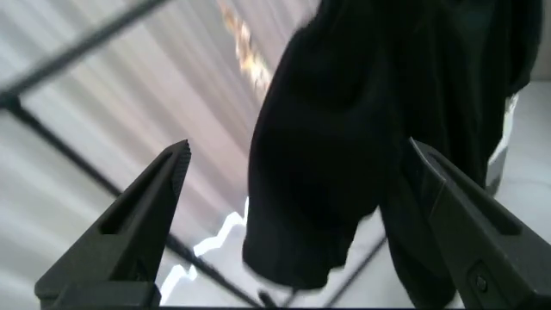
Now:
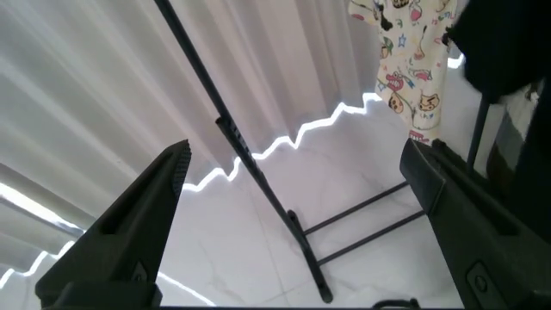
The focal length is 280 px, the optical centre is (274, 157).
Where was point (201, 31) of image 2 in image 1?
[125, 147]
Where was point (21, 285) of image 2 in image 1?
out of view
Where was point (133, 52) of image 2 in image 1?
[62, 185]
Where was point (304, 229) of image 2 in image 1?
[280, 302]
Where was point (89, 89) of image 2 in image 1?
[19, 235]
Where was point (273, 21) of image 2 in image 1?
[191, 120]
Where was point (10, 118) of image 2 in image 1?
out of view
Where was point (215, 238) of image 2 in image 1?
out of view
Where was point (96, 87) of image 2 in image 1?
[27, 231]
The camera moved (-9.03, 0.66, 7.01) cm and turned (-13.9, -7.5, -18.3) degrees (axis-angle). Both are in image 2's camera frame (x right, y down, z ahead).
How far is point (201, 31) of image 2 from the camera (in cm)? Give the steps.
In image 1: (125, 147)
Lens distortion: small
Without the rotation = (125, 147) rotated by (13.9, 7.5, 18.3) degrees = (183, 39)
Shift in x = 183 - 201 = -18 px
Pixels from centre = 183 - 274 = -91 px
Depth = (focal length * move right - pixels from centre * move ahead) / shift = (280 * (-9.03) - (-91) * 7.01) / (-18) = (-2528.4 - (-637.91)) / (-18) = -1890.49 / (-18) = 105.0 cm
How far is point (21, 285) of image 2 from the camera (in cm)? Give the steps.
In image 1: out of view, so can't triangulate
Depth by eye: about 143.6 cm
